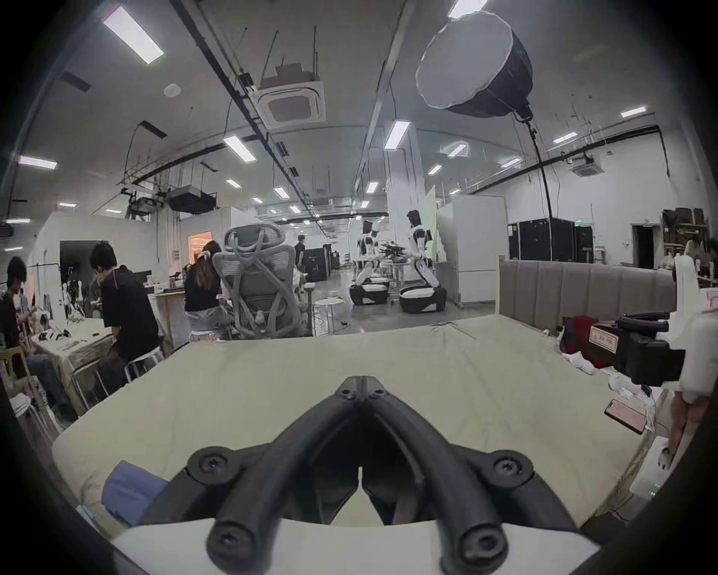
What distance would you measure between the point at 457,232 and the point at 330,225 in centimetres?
532.1

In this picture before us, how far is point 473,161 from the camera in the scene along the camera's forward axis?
20.457ft

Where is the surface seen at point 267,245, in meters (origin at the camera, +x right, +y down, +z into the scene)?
(-0.511, -0.239, 1.093)

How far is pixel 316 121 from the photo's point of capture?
2.73 meters

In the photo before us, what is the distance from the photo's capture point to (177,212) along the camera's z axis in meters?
5.23

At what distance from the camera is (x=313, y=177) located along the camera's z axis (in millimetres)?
7112

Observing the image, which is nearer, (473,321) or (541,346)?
(541,346)

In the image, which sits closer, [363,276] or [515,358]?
[515,358]

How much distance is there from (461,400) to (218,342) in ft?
4.07

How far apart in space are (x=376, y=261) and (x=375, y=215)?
3923 millimetres

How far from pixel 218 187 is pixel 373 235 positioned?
5969 millimetres

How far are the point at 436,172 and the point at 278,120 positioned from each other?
5910 millimetres

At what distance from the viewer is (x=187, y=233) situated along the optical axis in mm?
5506

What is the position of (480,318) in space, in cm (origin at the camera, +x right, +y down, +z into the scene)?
(74.2, 18.4, 116.4)

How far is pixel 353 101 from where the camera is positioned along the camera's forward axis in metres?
3.81

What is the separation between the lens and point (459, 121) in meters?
4.53

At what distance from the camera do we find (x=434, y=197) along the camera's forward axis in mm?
3405

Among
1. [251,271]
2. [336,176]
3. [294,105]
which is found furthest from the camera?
[336,176]

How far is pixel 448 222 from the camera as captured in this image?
126.99 inches

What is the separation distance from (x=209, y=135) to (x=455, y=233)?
559.5cm

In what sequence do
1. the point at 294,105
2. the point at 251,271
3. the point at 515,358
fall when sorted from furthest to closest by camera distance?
1. the point at 294,105
2. the point at 251,271
3. the point at 515,358

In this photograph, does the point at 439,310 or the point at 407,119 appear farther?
the point at 407,119

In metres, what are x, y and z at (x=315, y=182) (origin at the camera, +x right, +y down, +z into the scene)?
(-1.686, -4.004, 7.326)
